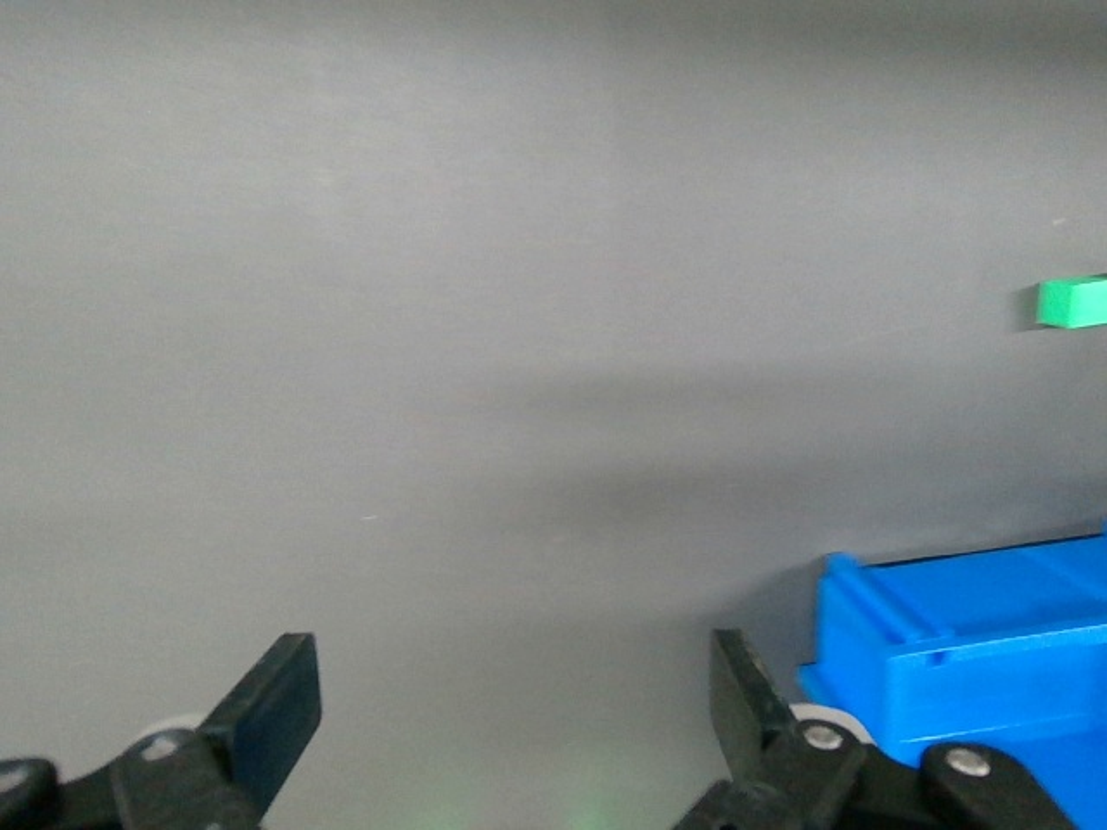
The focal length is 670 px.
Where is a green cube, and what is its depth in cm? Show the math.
Location: (1069, 303)
Opposite edges: (1072, 279), (1072, 327)
Size in the image = 327 - 279 = 48 px
Actual size ≈ 3.9 cm
Depth = focal length × actual size / size in the image = 670 × 3.9 / 48 = 54.4 cm
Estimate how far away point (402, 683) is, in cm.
60.7
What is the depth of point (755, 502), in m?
0.585
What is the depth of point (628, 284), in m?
0.524
